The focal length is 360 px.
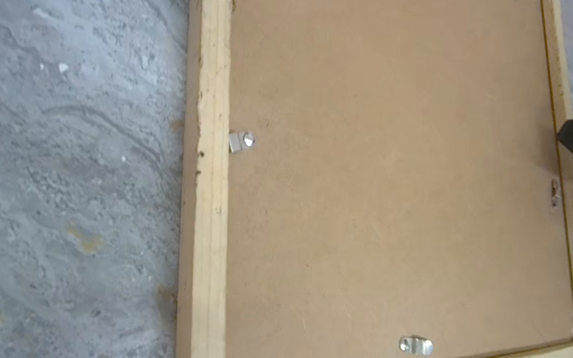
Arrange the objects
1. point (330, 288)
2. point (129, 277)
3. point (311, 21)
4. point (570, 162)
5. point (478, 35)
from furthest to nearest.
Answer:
point (570, 162) > point (478, 35) > point (311, 21) > point (330, 288) > point (129, 277)

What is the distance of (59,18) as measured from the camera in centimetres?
14.5

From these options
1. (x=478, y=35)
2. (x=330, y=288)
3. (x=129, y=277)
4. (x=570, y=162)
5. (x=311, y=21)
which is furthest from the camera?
(x=570, y=162)

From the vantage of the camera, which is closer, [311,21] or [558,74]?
[311,21]

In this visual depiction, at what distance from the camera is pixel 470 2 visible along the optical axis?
297 millimetres

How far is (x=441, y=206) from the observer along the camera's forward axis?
0.244 meters

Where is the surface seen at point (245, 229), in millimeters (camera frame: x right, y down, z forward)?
(-20, 23, 167)

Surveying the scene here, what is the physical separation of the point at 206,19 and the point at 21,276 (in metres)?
0.124

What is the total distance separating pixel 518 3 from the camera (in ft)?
1.113

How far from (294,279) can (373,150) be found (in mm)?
87

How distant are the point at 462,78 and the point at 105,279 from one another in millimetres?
262

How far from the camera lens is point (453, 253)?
0.242m

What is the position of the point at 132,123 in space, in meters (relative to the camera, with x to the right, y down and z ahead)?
(-0.069, -0.022, 0.155)

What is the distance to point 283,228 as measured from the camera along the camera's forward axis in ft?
0.583

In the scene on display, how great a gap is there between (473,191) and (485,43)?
11.3cm

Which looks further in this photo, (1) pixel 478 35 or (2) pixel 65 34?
(1) pixel 478 35

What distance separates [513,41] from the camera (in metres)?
0.324

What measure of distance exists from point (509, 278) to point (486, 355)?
5.6 cm

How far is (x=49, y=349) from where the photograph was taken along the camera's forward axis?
4.89 inches

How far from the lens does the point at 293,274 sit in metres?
0.176

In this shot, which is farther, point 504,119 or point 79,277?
point 504,119

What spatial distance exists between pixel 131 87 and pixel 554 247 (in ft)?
1.093

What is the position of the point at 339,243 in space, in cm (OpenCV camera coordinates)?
(2.7, 3.3, 19.4)
